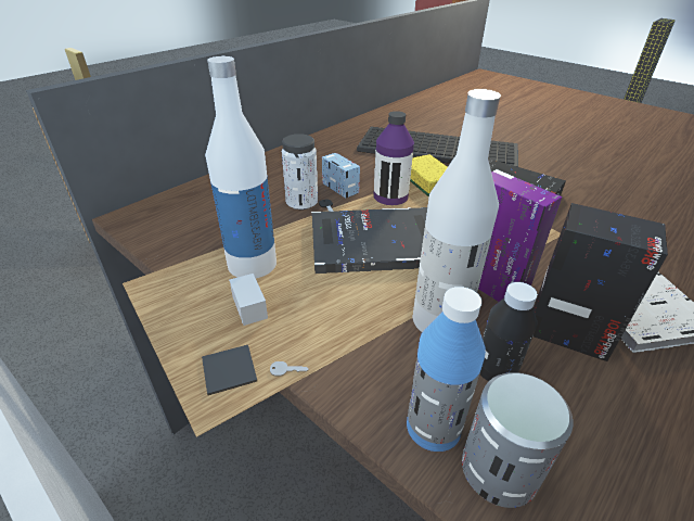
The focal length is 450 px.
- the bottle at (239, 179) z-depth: 570 mm.
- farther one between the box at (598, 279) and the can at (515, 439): The box.
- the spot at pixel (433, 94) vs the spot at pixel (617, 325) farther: The spot at pixel (433, 94).
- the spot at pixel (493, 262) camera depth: 613 mm.
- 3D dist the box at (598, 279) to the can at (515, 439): 240 mm.
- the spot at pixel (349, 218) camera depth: 774 mm.
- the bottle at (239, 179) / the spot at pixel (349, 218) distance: 251 mm.
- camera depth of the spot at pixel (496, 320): 482 mm.
